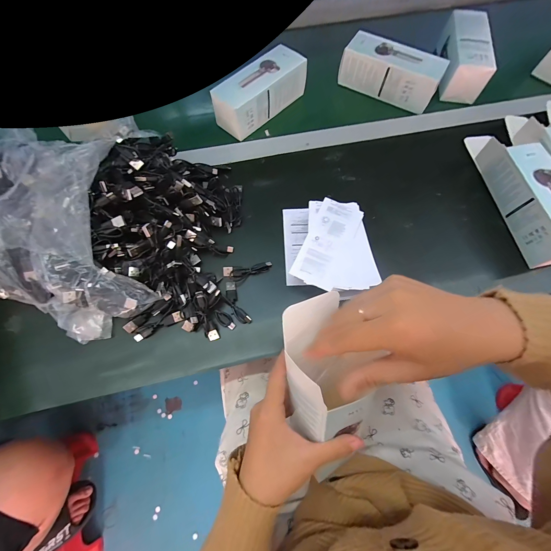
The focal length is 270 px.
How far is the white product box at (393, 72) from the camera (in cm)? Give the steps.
Edge pixels: (343, 52), (436, 89)
Physical span: about 17.2 cm
Span in pixels = sqrt((436 - 343)^2 + (89 - 52)^2) = 100 px
Depth = focal length * physical span / span in pixels = 270 * 17.2 / 100 = 46.4 cm
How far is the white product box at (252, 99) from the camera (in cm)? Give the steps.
Edge pixels: (216, 123), (305, 57)
Physical span: about 18.5 cm
Span in pixels = sqrt((305 - 216)^2 + (123 - 57)^2) = 111 px
Depth = focal length * physical span / span in pixels = 270 * 18.5 / 111 = 45.0 cm
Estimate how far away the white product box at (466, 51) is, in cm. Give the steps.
Edge pixels: (463, 9), (469, 104)
Physical span: about 16.8 cm
Span in pixels = sqrt((469 - 463)^2 + (104 - 9)^2) = 95 px
Depth = focal length * physical span / span in pixels = 270 * 16.8 / 95 = 47.7 cm
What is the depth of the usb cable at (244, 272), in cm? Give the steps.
Edge pixels: (222, 272), (272, 266)
Physical span: about 6.8 cm
Span in pixels = sqrt((272 - 222)^2 + (272 - 266)^2) = 50 px
Depth = focal length * physical span / span in pixels = 270 * 6.8 / 50 = 36.7 cm
